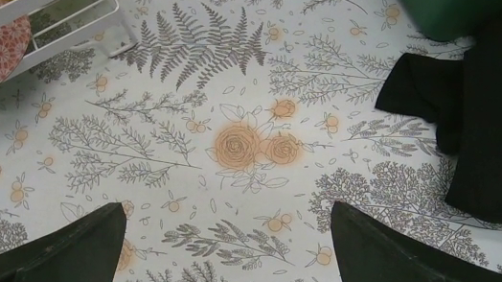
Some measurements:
1. I want to know the distance between the gripper fingertips and the black cloth at (480, 98). A rough figure will do.
0.25 m
2. I want to know the distance between the gripper fingertips and the green tray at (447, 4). A rough figure will do.
0.28 m
